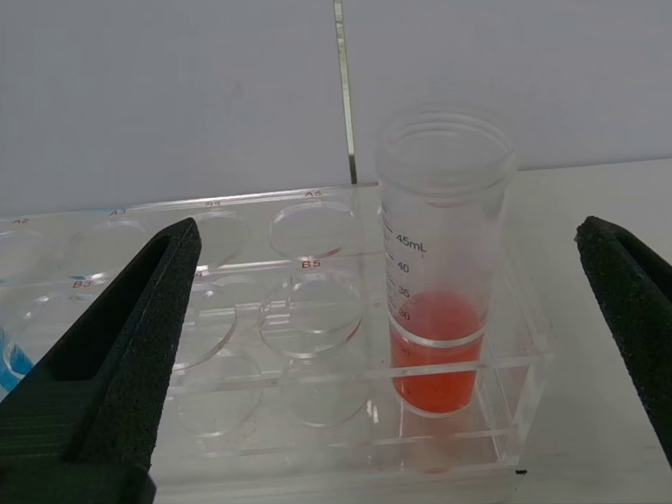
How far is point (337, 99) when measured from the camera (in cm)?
27.0

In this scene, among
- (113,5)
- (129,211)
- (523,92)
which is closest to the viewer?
(113,5)

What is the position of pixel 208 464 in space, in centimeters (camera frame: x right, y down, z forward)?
(-5.0, 8.4, 19.3)

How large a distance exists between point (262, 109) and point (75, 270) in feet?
0.487

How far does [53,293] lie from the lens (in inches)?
11.01

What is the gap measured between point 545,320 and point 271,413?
0.444 feet

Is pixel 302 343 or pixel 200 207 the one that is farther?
pixel 200 207

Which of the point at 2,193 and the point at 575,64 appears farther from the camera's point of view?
the point at 2,193

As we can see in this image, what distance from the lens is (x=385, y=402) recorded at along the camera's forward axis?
0.202m

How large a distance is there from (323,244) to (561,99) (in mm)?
159

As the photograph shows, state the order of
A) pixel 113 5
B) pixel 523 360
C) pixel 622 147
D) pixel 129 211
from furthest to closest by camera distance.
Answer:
pixel 129 211 > pixel 622 147 > pixel 113 5 > pixel 523 360

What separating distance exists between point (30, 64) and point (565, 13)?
27.8cm

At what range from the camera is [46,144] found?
0.290 meters

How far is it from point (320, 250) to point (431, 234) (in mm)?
167

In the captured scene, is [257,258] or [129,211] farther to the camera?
[129,211]

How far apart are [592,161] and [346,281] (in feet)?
0.597

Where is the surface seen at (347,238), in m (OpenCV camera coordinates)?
(0.007, -0.008, 0.275)

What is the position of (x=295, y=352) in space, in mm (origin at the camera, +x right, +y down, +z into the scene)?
(-18, 46, 221)

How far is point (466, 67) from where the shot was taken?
0.257 meters

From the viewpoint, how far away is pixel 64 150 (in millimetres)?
293

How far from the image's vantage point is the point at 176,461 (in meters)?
0.195

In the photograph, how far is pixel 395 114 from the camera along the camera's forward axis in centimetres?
27.6

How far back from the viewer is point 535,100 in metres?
0.271
